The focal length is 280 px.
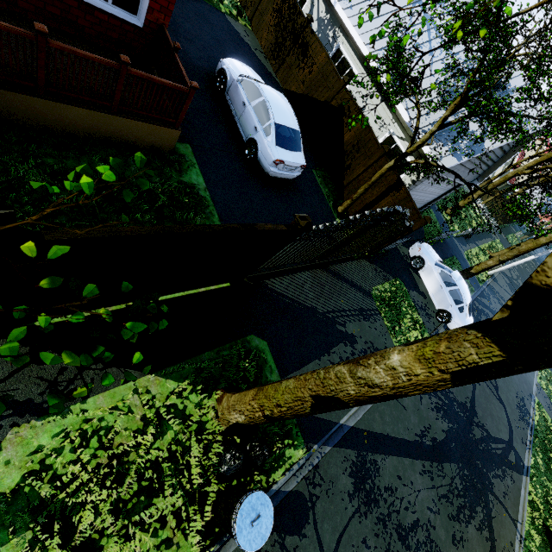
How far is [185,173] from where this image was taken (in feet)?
22.8

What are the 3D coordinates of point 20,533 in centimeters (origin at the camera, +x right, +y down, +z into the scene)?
(-293, 295, 316)

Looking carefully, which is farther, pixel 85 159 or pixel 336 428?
pixel 336 428

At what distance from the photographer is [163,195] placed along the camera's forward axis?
20.6 feet

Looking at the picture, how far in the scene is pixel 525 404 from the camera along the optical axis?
15617 mm

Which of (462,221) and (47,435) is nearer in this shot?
(47,435)

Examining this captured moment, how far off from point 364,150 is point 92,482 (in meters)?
11.8

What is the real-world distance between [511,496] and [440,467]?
491 centimetres

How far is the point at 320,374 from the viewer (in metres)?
3.39

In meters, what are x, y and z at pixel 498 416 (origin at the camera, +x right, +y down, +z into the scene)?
(10.20, 6.44, 12.68)

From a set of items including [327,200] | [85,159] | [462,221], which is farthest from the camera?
[462,221]

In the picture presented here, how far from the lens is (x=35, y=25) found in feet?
12.7

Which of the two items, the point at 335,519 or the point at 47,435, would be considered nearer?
the point at 47,435

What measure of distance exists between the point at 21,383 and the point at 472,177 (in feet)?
59.5

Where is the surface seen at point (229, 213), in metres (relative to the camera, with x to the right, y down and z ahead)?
(-1.22, -1.66, 7.31)

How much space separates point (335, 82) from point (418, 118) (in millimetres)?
4031

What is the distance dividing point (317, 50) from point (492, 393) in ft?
57.2

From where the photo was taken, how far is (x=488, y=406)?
12484 mm

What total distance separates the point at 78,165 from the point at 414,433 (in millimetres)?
11125

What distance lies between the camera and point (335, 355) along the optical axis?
7.70 metres

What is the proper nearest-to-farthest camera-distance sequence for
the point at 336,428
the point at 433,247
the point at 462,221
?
the point at 336,428 → the point at 433,247 → the point at 462,221

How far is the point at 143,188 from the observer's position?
0.96 meters

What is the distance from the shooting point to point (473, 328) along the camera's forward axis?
2.22 metres
